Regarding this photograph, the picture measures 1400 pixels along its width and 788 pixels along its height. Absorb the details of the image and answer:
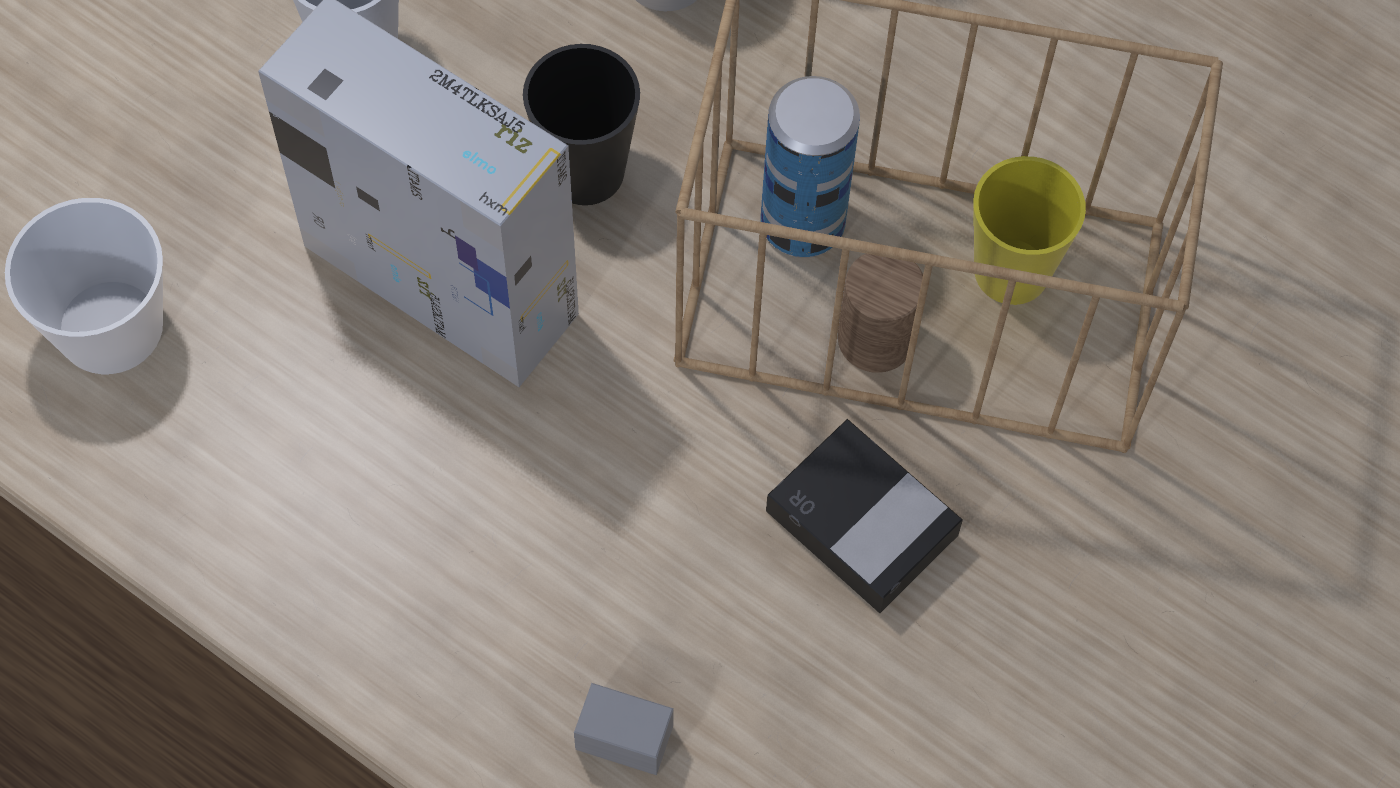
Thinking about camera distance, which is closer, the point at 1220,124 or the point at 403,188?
the point at 403,188

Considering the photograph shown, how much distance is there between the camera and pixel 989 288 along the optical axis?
62.05 inches

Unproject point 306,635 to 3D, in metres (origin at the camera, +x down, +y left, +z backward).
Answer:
(0.140, 0.227, -1.489)

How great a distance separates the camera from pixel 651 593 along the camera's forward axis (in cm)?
150.3

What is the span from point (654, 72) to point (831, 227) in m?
0.173

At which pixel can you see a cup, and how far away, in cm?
(586,110), 160.2 cm

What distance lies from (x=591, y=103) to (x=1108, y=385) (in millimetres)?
361

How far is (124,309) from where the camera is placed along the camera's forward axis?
157.1 cm

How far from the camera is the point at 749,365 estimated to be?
154.5 cm

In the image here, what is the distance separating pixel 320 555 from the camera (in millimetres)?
1510

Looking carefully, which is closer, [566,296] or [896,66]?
[566,296]

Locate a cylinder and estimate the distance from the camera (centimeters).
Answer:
(878,312), 150.1 centimeters

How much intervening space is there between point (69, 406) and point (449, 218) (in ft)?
0.977

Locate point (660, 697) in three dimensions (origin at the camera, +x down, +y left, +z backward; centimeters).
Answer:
(17.4, 2.3, -147.7)

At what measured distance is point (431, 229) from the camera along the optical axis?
56.62 inches

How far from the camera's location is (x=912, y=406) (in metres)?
1.549

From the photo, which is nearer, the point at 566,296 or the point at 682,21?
the point at 566,296

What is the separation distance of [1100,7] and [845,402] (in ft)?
1.091

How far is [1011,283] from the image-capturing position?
1384mm
